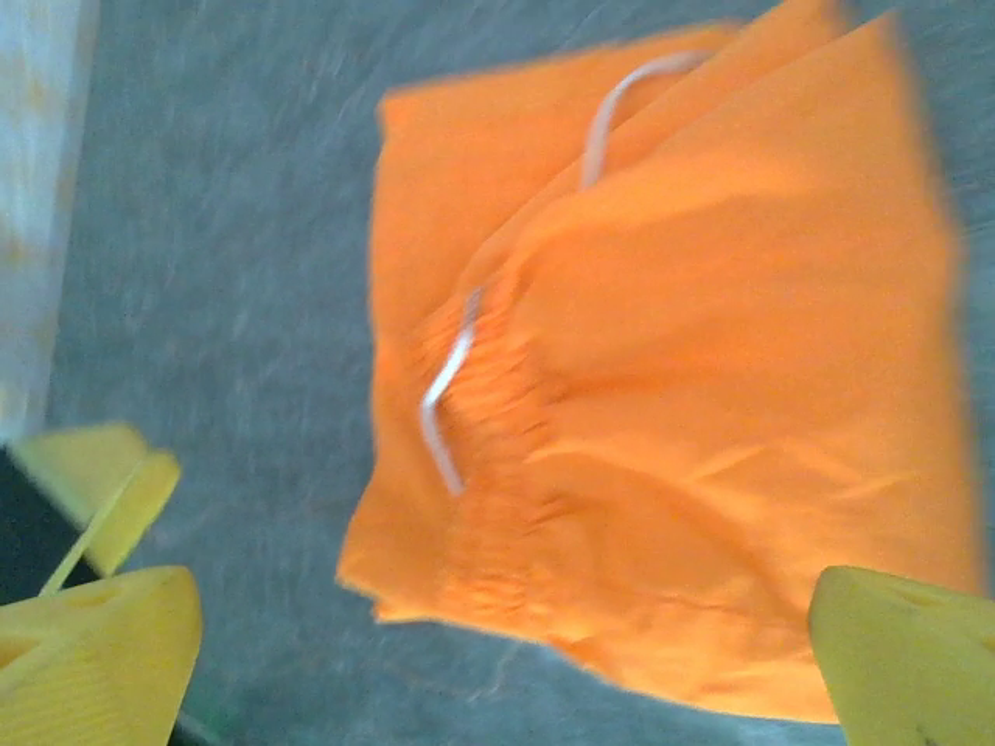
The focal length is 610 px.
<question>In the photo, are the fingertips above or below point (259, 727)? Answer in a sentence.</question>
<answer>In the photo, the fingertips are above point (259, 727).</answer>
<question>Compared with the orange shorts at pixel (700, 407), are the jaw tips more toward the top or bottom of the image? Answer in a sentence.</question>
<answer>The jaw tips are closer to the bottom edge than the orange shorts at pixel (700, 407).</answer>
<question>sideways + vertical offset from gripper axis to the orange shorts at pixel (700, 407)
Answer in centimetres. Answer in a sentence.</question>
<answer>The sideways and vertical offset from the gripper's axis to the orange shorts at pixel (700, 407) is 7.8 centimetres to the right and 4.8 centimetres down.</answer>
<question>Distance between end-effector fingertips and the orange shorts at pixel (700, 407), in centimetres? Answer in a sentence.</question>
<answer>Right now, the orange shorts at pixel (700, 407) is 16.9 centimetres from the gripper tips.</answer>
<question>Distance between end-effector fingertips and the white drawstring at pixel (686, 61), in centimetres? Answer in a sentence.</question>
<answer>Right now, the white drawstring at pixel (686, 61) is 27.1 centimetres from the gripper tips.</answer>
